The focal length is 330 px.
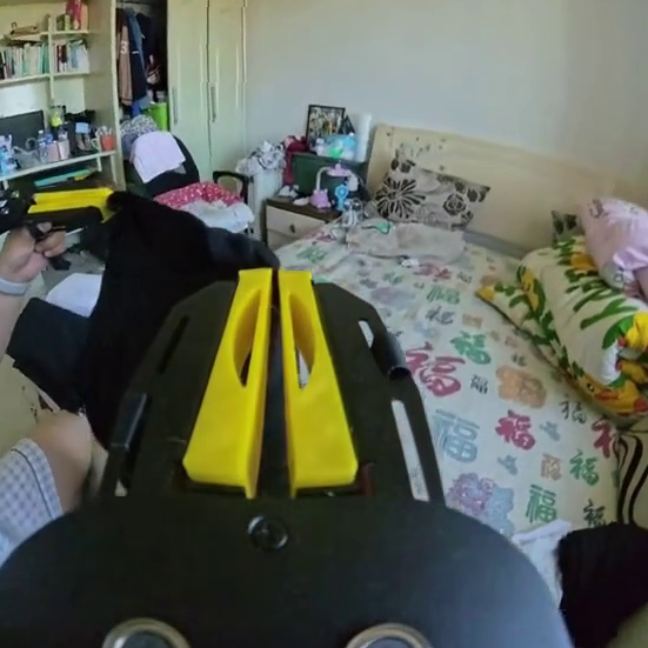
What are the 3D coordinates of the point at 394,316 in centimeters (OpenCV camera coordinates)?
(23.4, -2.1, 108.7)

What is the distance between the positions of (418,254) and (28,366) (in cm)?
149.3

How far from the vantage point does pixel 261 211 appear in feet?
6.826

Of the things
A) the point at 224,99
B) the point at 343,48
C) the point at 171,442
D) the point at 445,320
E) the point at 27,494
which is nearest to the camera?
the point at 171,442

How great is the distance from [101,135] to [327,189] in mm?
1548

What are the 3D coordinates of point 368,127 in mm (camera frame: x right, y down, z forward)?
(325, -1252, 1889)

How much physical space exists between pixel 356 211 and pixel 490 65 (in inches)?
46.74

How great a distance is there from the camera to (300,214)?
1.899m

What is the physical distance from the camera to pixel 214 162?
236.9 centimetres

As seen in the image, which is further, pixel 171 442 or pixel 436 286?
pixel 436 286

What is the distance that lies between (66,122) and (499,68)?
2743 mm

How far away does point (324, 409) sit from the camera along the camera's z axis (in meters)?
0.074

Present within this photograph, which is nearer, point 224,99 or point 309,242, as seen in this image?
point 309,242

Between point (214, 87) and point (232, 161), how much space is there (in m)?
0.656

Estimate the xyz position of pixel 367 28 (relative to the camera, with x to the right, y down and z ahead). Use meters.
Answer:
(0.357, -1.856, 1.575)

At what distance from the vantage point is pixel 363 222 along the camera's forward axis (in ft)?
5.593

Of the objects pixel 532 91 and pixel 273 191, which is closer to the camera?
pixel 532 91

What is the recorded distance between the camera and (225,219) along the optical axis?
156.3 centimetres

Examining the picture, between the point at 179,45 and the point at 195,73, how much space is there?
0.840 ft

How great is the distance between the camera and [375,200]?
1785mm

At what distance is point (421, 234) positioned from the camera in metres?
1.567

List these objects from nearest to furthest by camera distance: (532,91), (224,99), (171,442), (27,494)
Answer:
1. (171,442)
2. (27,494)
3. (532,91)
4. (224,99)

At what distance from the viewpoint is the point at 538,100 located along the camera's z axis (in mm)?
1342
